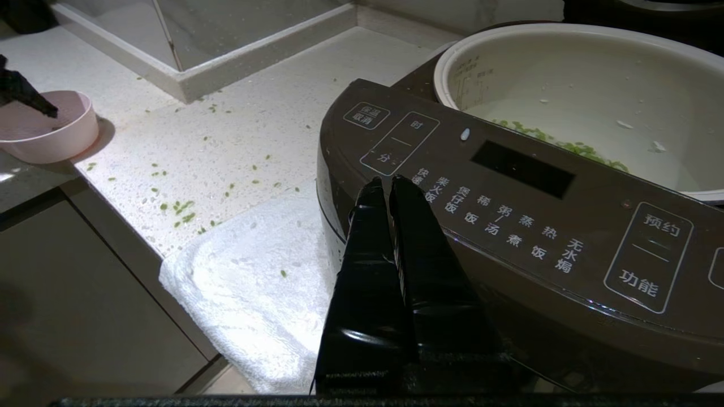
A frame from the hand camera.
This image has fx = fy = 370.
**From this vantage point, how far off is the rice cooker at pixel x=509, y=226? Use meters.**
0.146 m from the camera.

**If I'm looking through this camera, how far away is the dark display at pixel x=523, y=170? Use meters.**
Its depth is about 0.164 m.

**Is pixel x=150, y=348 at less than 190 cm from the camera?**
yes

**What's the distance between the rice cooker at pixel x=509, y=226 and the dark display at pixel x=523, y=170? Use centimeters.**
approx 3.3 cm

